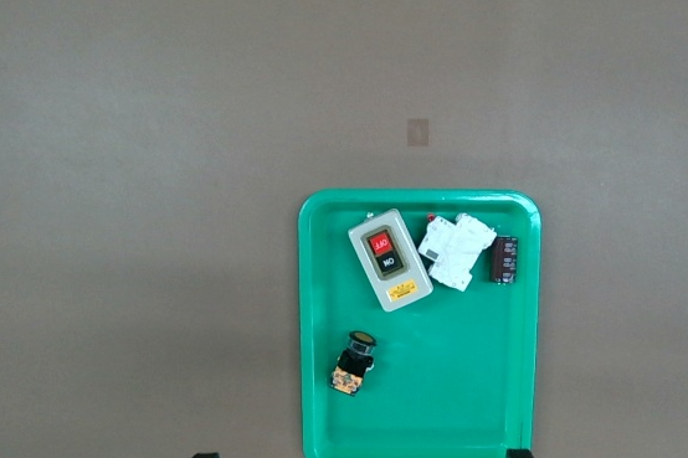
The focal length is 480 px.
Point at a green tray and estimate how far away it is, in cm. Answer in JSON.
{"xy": [440, 408], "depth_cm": 57.6}
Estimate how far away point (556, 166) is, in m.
0.537
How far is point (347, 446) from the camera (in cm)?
58.0
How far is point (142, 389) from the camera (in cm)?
57.7
